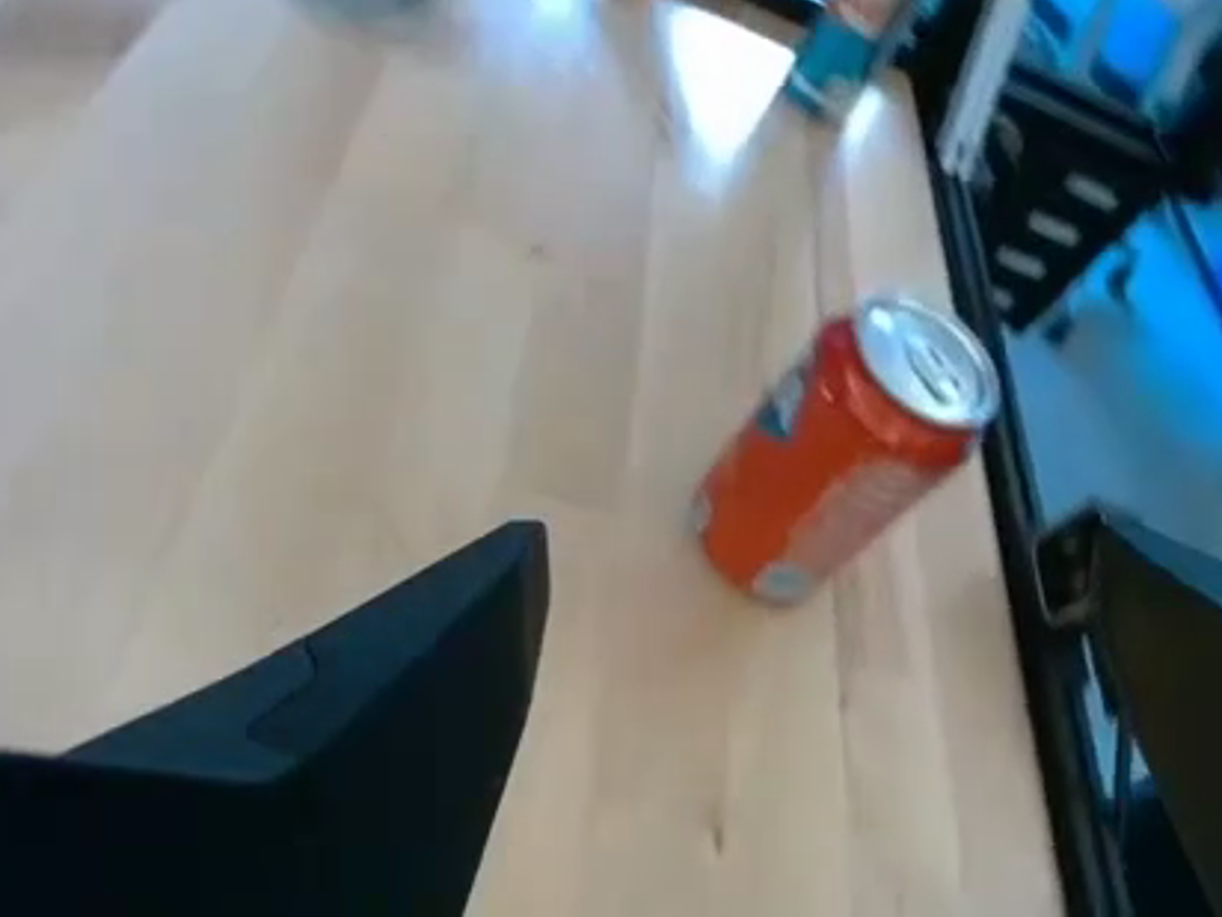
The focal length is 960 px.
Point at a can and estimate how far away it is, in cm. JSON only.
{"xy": [861, 428], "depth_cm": 30.0}
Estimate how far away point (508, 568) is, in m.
0.09
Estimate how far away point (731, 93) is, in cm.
58.2
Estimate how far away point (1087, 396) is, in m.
2.06
